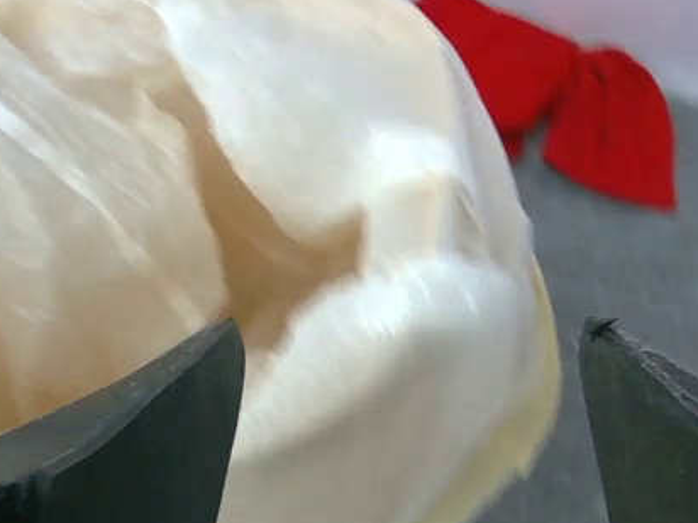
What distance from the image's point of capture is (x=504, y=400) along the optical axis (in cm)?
28.6

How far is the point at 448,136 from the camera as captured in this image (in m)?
0.277

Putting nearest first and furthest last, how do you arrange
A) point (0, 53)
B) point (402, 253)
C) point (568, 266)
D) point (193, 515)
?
point (193, 515) < point (402, 253) < point (0, 53) < point (568, 266)

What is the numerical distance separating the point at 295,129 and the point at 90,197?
0.124m

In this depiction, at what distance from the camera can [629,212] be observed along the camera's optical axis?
0.606 meters

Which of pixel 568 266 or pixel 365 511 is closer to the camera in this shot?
pixel 365 511

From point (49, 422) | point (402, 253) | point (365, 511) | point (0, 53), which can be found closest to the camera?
point (49, 422)

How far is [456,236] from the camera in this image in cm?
25.4

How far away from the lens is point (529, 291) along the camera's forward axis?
0.918 ft

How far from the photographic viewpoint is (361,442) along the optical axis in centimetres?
25.7

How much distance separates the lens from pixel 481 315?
0.816 feet

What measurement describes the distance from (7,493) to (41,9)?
34.3cm

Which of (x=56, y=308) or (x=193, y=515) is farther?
(x=56, y=308)

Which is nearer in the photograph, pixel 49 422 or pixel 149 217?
pixel 49 422

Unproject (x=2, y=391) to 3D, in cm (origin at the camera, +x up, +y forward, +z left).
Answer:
(-6.7, 39.6, 17.8)

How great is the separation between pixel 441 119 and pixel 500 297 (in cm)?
7.6

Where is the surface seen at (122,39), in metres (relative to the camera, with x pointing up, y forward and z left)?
(0.108, 0.367, 0.109)

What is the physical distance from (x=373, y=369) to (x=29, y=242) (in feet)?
0.720

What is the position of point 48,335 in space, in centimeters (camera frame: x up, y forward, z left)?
(-3.9, 40.0, 15.6)

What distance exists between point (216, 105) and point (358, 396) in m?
0.161

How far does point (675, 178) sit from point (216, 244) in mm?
417

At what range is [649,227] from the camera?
23.42 inches

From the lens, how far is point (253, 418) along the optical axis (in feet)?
0.820
